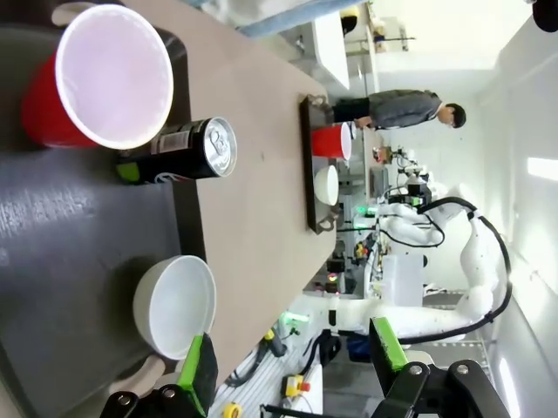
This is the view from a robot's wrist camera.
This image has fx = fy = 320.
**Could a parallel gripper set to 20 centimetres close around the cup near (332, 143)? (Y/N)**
Y

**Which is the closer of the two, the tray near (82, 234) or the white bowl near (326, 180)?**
the tray

